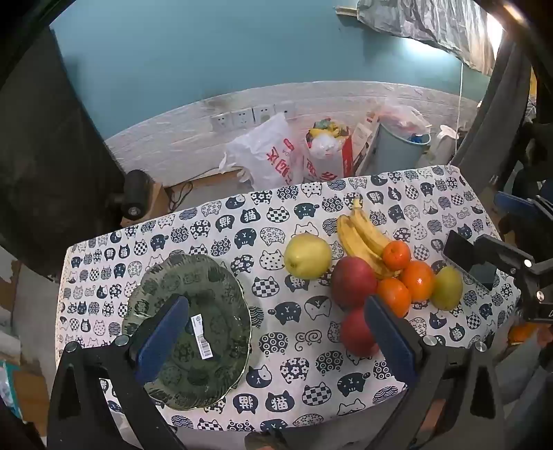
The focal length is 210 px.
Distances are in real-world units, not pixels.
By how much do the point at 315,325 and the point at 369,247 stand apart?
0.524 ft

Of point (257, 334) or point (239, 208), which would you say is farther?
point (239, 208)

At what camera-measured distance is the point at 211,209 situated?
15.92 inches

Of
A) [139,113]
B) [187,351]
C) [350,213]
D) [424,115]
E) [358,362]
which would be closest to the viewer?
[358,362]

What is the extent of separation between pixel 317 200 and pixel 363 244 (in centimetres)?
12.7

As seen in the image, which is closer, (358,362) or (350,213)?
(358,362)

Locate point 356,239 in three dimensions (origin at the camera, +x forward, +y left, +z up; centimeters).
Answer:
(33.1, -13.4, -0.9)

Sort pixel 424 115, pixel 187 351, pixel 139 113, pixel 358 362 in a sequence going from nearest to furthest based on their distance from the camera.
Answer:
pixel 358 362 → pixel 187 351 → pixel 139 113 → pixel 424 115

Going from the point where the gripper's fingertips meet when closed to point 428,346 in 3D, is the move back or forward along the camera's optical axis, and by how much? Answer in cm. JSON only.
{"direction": "back", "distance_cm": 7.2}

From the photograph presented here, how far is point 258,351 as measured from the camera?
10.38 inches

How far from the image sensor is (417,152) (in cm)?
67.1

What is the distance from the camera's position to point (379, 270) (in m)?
0.307

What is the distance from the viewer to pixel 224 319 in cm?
30.6

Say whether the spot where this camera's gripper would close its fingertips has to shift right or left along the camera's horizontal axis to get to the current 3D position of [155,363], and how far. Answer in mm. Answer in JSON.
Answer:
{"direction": "left", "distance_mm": 53}

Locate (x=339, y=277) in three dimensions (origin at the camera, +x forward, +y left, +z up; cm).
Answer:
(27.9, -8.9, -6.0)

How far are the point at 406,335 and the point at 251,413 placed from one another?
268 mm

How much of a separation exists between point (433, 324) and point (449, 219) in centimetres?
24.8

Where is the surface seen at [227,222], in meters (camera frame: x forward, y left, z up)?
(0.386, 0.089, 0.021)

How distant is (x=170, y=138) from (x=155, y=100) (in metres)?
0.193

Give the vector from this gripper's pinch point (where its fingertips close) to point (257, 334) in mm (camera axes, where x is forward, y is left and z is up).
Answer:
(146, 24, -108)

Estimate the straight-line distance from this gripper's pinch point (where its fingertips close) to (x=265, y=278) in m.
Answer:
0.195

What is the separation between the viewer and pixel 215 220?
396 mm

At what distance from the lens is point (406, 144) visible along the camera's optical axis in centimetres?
65.3

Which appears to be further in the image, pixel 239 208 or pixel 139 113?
pixel 139 113

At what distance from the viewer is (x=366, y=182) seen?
0.405 m

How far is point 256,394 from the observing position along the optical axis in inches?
9.11

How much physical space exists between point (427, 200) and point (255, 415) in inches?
20.66
